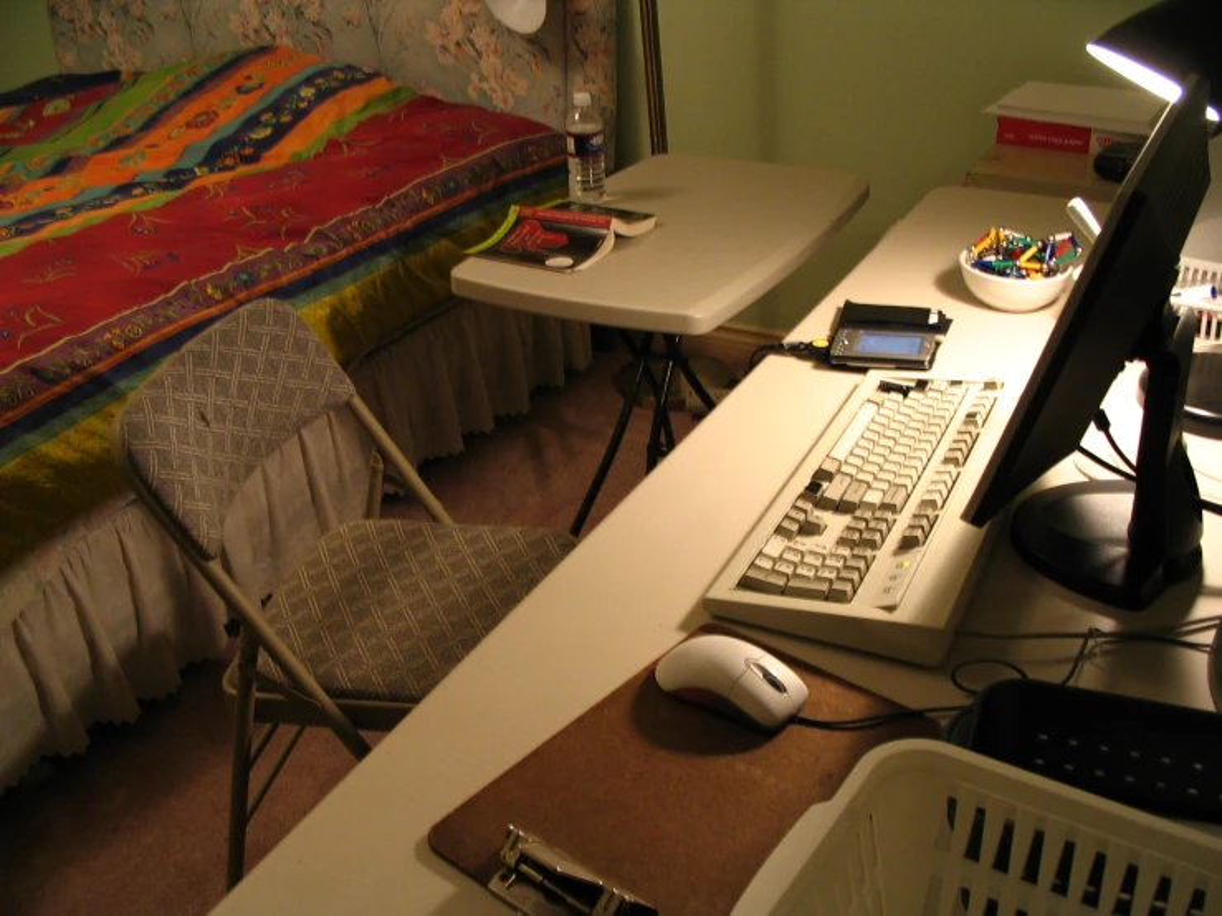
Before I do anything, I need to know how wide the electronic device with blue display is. around 0.2 feet
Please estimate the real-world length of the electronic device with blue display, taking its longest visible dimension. around 0.4 feet
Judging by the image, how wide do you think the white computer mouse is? around 0.2 feet
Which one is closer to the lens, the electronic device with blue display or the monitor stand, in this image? the monitor stand
